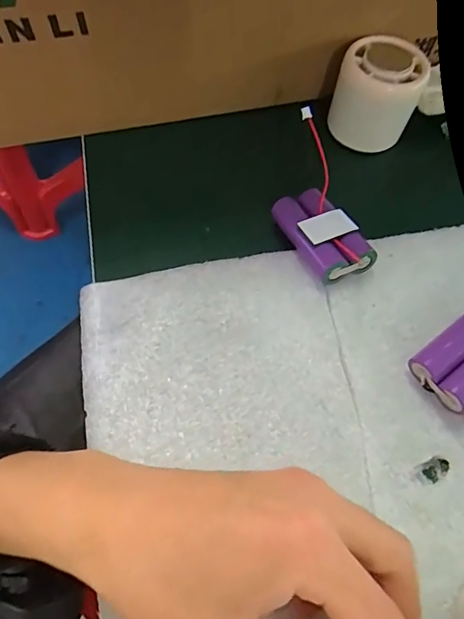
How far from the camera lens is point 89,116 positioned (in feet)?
1.083

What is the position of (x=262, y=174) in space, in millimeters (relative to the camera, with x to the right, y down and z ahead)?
(23, -99, 350)

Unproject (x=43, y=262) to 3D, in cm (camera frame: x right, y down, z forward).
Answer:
(-44.6, -11.0, 112.2)

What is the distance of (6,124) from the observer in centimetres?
32.1

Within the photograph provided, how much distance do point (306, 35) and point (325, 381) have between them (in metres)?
0.228

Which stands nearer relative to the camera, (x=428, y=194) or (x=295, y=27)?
(x=295, y=27)

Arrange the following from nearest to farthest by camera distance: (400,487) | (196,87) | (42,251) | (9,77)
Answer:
(400,487) → (9,77) → (196,87) → (42,251)

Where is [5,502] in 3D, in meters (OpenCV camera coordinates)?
(-0.086, 0.074, 0.181)

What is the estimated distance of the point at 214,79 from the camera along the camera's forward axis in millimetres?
331

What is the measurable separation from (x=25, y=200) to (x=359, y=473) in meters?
1.096

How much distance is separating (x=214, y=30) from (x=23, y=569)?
0.309 metres

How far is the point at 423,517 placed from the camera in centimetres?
22.6

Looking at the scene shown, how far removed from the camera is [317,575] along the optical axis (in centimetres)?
15.0

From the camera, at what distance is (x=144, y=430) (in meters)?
0.241

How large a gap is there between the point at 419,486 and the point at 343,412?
5.0cm

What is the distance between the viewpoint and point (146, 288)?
0.283m

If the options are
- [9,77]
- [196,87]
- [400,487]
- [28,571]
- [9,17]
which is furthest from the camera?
[196,87]

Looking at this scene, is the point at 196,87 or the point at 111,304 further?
the point at 196,87

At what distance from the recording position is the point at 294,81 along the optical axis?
0.346m

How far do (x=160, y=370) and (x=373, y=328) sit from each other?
121 mm

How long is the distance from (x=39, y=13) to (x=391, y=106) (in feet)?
0.719

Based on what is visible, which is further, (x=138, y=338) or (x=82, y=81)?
(x=82, y=81)

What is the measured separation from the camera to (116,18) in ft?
0.894
